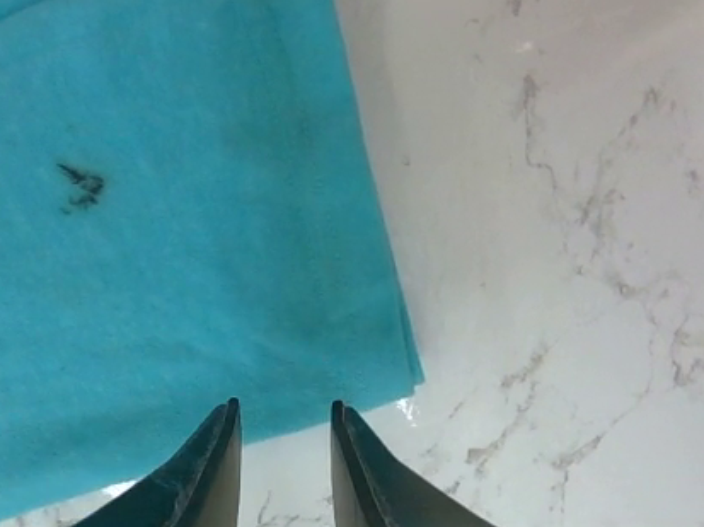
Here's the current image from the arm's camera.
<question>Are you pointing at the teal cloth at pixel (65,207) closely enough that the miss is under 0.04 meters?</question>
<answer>no</answer>
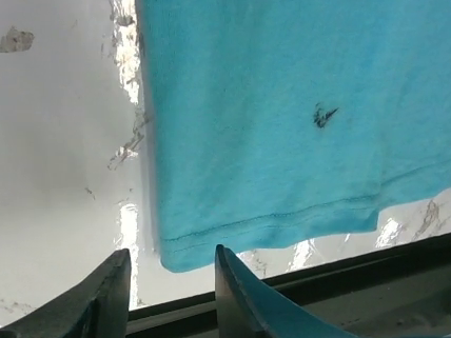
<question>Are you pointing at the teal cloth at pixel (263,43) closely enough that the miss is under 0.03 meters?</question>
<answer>no</answer>
